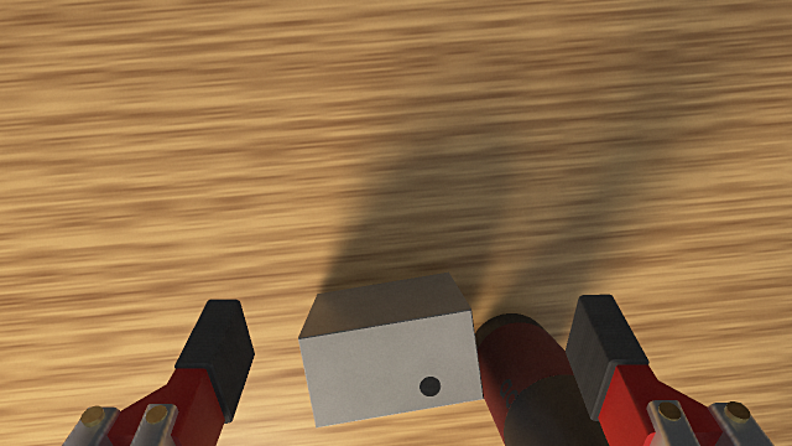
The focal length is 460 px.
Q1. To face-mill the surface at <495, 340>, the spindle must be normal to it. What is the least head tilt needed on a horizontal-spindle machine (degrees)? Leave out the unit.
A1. 0

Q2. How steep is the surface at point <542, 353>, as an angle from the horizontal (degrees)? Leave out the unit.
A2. 90

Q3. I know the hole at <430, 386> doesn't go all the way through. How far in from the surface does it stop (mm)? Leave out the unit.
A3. 9

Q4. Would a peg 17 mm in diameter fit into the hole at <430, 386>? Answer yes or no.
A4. no

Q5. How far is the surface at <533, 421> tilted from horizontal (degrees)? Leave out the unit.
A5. 67

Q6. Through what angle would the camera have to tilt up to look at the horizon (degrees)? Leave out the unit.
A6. 82

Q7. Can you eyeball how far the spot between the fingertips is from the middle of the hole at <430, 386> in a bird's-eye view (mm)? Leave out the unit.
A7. 45

